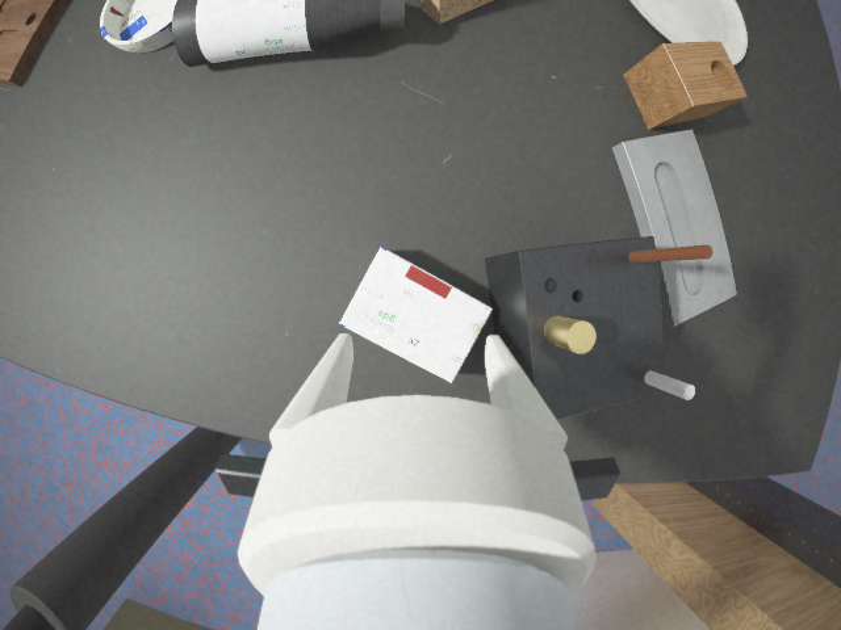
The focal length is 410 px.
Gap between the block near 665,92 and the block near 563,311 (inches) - 3.8 in
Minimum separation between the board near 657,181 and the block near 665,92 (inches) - 0.3 in
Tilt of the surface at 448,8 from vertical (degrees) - 13°
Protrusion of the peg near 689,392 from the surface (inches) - 1.2 in
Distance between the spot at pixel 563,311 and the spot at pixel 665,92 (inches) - 6.6 in
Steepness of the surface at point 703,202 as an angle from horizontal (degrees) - 0°
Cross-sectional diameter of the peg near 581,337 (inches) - 0.5 in
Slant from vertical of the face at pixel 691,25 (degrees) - 90°
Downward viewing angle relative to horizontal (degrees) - 83°
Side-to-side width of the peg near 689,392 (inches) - 0.3 in
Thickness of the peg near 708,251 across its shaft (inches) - 0.2 in
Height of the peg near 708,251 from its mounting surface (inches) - 2.0 in
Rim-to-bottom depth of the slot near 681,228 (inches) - 0.2 in
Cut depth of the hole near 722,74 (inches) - 0.3 in
